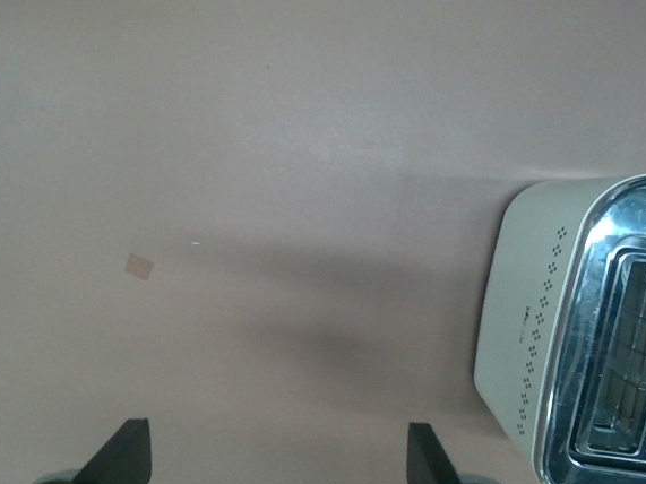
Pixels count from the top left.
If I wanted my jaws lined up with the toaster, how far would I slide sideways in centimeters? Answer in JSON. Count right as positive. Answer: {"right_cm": 19.4}
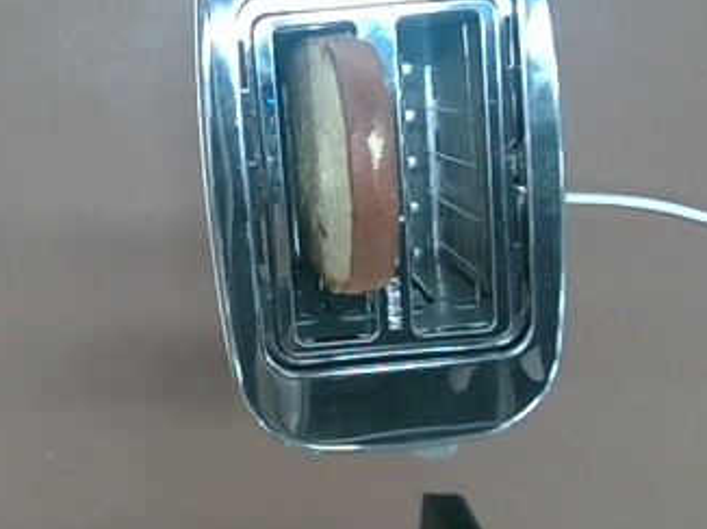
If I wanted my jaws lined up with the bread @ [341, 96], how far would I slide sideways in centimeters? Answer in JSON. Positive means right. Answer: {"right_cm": 5.1}
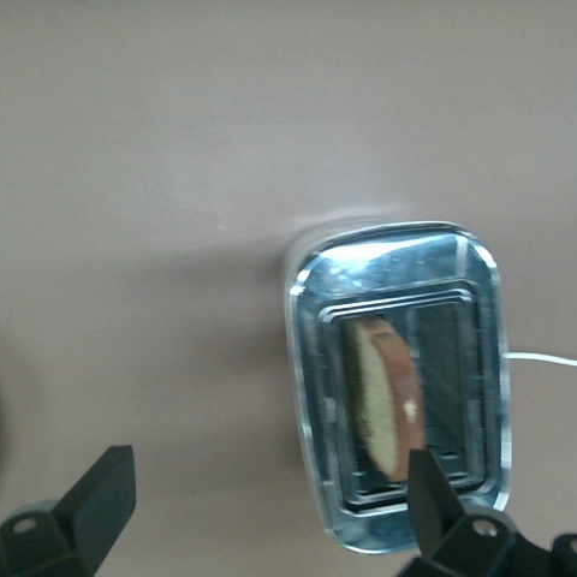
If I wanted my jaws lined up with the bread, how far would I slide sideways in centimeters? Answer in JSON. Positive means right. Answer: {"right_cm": 6.3}
